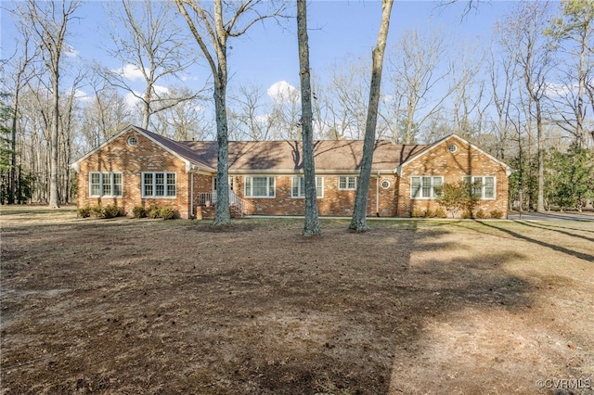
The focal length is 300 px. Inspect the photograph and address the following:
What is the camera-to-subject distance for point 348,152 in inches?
827

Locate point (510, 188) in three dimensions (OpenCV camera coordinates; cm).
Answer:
(1725, -71, 2466)

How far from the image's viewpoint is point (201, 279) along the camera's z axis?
207 inches

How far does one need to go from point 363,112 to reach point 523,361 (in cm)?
2994

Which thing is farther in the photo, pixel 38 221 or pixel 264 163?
pixel 264 163

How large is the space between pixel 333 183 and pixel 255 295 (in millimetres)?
15138

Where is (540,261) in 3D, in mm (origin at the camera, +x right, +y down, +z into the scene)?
(5373, 1423, 6715)

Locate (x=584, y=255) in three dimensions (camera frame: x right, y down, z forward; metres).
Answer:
(6.97, 1.41, 7.39)

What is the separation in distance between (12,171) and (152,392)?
33869 millimetres

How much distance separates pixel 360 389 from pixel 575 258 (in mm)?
7654

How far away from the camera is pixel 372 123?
37.2 ft

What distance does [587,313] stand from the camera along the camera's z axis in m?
3.92

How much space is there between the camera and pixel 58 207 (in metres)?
23.4

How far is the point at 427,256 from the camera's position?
7.25 metres

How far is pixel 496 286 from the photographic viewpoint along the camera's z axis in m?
5.06

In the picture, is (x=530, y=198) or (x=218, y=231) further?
(x=530, y=198)

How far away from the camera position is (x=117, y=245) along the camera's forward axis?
833 centimetres

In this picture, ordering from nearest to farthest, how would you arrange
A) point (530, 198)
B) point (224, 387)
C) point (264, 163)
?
point (224, 387)
point (264, 163)
point (530, 198)

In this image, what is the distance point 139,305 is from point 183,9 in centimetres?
1258

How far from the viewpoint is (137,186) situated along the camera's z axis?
16.8m

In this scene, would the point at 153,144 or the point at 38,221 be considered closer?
the point at 38,221

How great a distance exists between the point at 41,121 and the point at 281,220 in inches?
1367

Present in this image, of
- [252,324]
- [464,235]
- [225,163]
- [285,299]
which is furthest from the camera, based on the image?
[225,163]
